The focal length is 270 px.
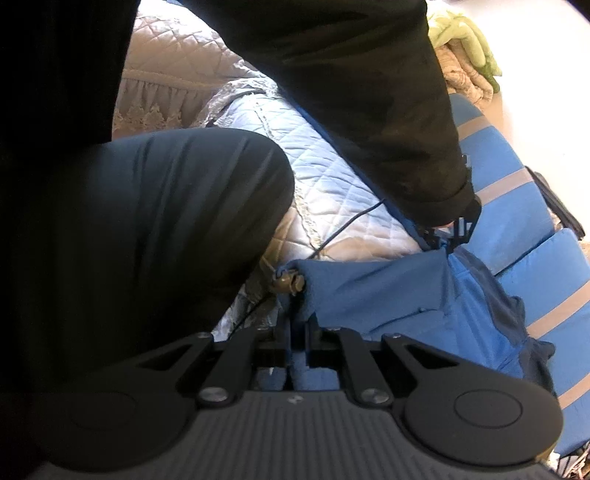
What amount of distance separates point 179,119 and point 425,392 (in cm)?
79.8

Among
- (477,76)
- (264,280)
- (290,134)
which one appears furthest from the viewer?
(477,76)

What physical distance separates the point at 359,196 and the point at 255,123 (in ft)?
0.764

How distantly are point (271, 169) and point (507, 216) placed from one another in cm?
69.0

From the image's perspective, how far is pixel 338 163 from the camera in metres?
0.456

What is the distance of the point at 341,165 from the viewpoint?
18.00 inches

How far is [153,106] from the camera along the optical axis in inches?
23.47

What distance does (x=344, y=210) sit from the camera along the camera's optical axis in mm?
364

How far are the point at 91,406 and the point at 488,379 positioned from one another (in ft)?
0.327

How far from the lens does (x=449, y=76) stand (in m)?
0.728

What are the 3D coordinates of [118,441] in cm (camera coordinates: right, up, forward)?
(-3.5, -3.7, 3.6)

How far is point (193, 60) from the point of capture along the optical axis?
554 millimetres

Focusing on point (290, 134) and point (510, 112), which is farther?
point (510, 112)

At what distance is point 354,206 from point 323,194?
54 mm

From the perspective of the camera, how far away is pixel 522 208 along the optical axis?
1.883ft

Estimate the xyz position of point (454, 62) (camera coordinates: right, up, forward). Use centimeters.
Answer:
(59.5, 71.1, 71.3)

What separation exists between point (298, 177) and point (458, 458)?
0.373 meters

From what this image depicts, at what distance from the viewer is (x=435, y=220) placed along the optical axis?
1.032ft

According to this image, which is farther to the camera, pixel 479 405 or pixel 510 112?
pixel 510 112

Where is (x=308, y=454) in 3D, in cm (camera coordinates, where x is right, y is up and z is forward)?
(0.2, -3.7, 4.0)

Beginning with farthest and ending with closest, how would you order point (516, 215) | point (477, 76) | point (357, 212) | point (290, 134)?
1. point (477, 76)
2. point (516, 215)
3. point (290, 134)
4. point (357, 212)

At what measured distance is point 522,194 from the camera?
1.897 ft
